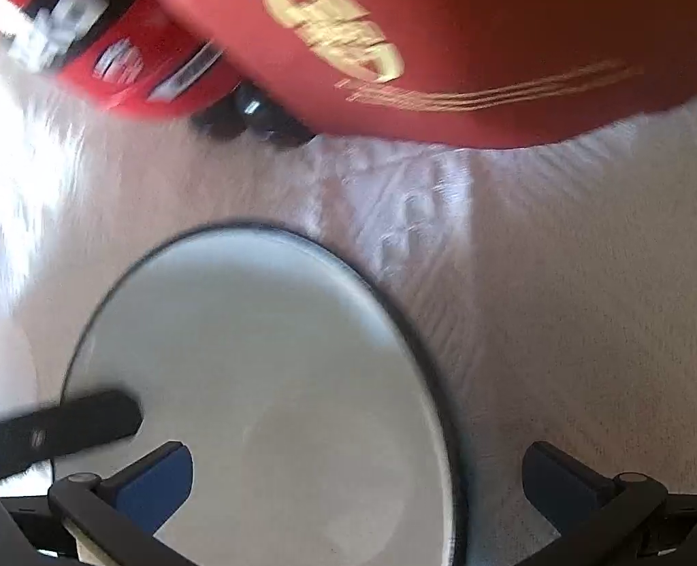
Q: Are the camera and the spot at pixel (160, 139) separated by more than 10cm? Return JSON.
A: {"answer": true}
Q: Looking at this photo, what's the depth of the spot at pixel (53, 529) in cm? Return JSON.
A: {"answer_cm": 6.9}
Q: Camera-to-spot at pixel (382, 286) range in cm? Return JSON.
A: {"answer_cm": 18.2}
Q: Ranking the spot at pixel (378, 273) and the spot at pixel (52, 435) by distance from the camera, which comes out farther? Return JSON.
A: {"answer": "spot at pixel (378, 273)"}
